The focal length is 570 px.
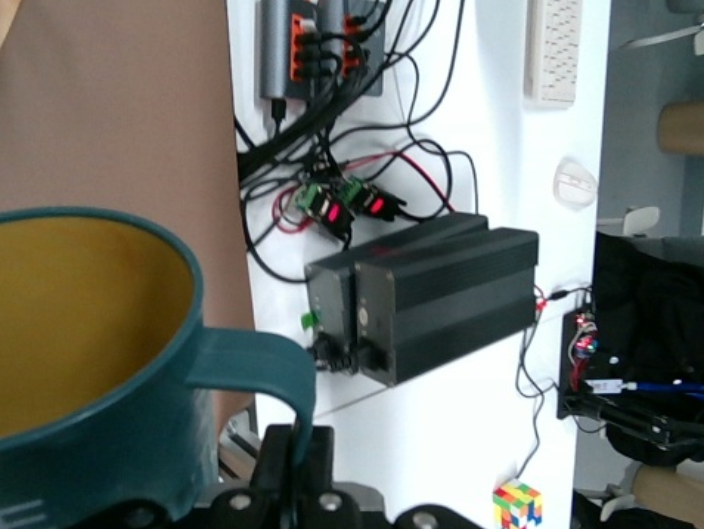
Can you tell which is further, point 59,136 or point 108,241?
point 59,136

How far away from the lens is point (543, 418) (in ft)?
3.322

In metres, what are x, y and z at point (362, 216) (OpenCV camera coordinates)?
(0.011, -0.054, 0.651)

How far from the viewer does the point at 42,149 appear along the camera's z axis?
0.424 meters

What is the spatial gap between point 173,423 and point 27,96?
388mm

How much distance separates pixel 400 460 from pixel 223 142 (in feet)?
1.609

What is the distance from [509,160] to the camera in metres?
0.825

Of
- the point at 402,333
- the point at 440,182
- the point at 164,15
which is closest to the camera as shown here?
the point at 164,15

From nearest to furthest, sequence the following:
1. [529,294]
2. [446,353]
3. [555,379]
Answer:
[446,353] → [529,294] → [555,379]

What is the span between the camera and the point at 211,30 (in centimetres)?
49.6

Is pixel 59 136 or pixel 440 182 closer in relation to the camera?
pixel 59 136

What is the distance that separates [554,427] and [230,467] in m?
0.707

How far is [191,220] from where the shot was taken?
20.05 inches

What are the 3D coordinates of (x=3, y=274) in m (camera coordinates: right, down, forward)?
(-0.092, 0.003, 0.148)

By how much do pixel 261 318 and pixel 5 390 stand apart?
435 millimetres

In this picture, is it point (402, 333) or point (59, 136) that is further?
point (402, 333)

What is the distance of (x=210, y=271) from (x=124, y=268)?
37.6 centimetres

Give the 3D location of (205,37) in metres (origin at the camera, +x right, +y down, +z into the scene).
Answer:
(-0.128, -0.198, 0.494)

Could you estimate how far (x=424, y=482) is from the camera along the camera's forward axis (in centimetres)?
81.8

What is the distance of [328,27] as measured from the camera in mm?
545

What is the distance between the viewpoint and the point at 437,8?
683 mm

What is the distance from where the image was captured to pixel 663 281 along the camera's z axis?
1488 mm

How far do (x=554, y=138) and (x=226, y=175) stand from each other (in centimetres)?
57.3
